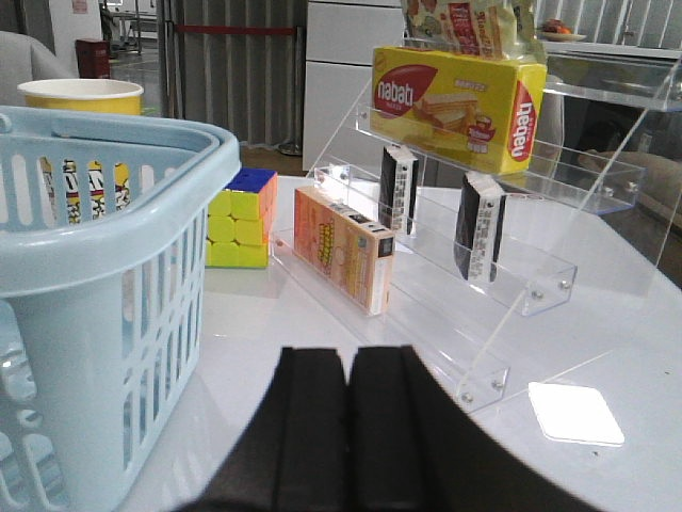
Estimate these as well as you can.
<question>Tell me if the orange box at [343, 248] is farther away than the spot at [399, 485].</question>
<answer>Yes.</answer>
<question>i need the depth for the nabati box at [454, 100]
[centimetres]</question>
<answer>Around 47.8 cm.</answer>
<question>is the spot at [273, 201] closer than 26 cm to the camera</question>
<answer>No.</answer>
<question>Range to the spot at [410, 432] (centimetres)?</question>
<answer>Around 8.9 cm.</answer>
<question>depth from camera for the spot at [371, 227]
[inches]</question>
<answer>Around 19.0 in.</answer>
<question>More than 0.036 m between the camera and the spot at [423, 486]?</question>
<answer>Yes.</answer>
